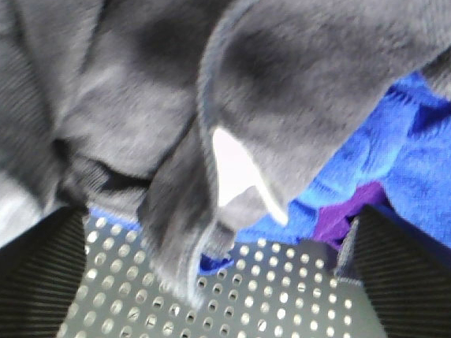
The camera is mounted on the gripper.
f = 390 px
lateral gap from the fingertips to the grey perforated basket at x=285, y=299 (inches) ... 1.7 right
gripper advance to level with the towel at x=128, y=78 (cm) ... 4.8
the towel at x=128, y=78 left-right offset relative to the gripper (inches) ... 1.4 left
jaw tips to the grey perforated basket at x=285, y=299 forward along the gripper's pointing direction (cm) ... 9.0
